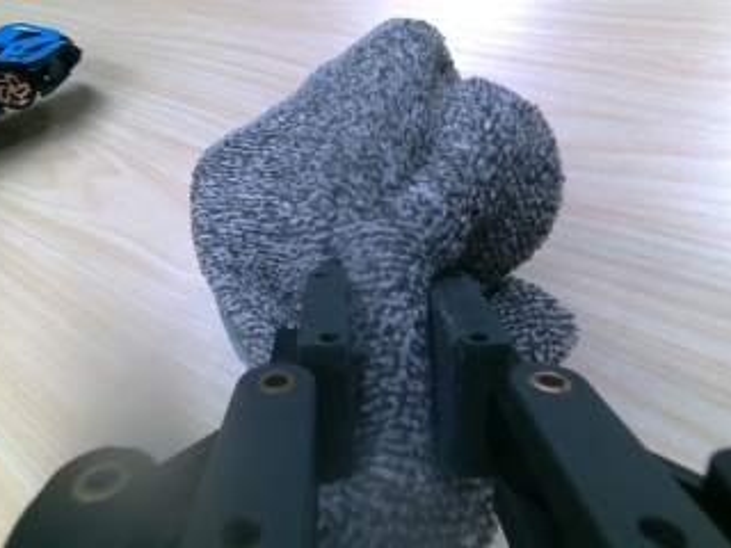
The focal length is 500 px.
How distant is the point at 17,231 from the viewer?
9.14 inches

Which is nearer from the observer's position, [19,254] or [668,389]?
[668,389]

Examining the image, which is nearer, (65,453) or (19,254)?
(65,453)

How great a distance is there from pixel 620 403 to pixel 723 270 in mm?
59

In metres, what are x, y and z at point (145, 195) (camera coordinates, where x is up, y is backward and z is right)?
(0.038, -0.231, -0.105)

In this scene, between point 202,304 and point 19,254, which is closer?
point 202,304

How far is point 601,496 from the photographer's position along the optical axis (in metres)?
0.049

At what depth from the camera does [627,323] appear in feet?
0.512

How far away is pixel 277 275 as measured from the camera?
0.104 meters

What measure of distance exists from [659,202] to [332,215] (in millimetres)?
139

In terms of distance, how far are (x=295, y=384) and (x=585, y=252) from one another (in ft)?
0.454

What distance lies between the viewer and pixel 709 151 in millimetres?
191

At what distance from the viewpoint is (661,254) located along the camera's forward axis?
0.552 ft

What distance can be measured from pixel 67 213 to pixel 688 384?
0.259 meters

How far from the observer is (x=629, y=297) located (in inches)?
6.33

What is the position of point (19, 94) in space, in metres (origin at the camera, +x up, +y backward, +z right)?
(0.095, -0.251, -0.182)

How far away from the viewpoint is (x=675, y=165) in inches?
7.47

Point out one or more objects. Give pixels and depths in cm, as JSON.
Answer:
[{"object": "cloth", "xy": [396, 181], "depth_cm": 9.7}]
